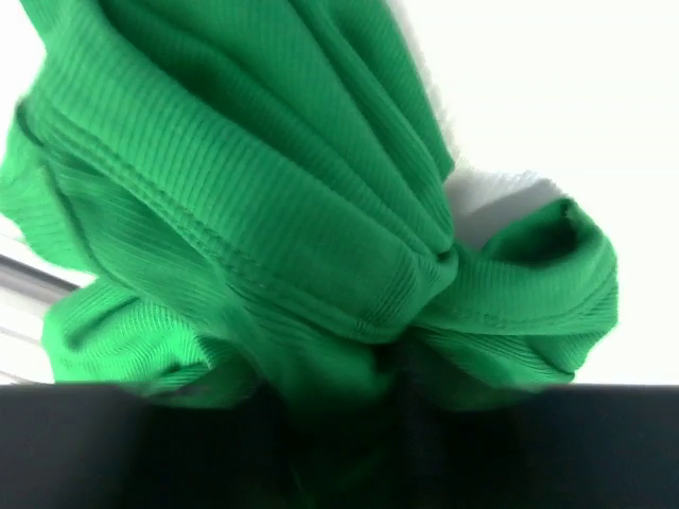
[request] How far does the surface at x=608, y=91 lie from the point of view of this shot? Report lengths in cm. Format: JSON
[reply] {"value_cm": 11.7}
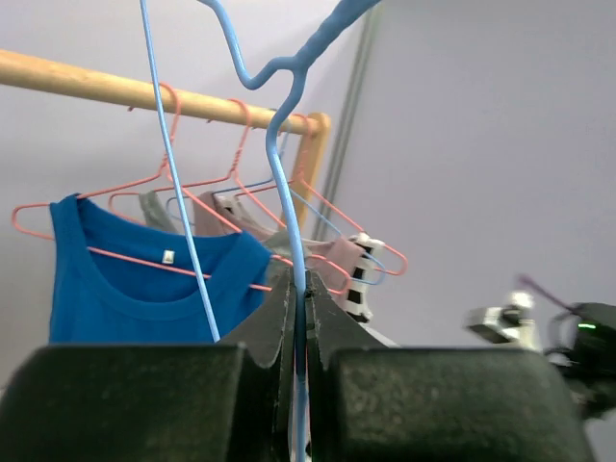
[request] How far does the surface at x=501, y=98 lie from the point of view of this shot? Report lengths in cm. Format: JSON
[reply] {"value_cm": 80.5}
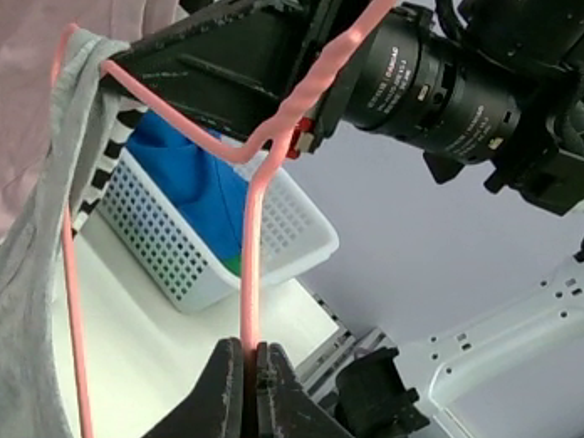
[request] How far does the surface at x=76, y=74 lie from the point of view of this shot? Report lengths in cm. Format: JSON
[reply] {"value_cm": 27.3}
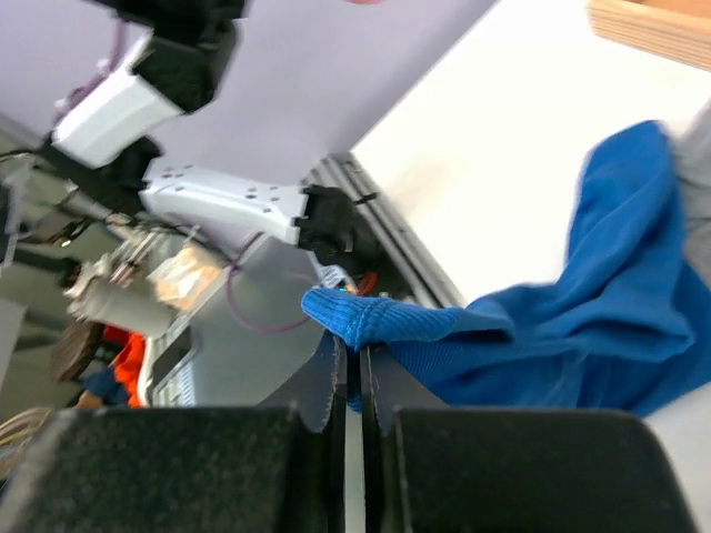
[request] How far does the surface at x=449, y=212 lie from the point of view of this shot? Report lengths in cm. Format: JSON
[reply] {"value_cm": 60.7}
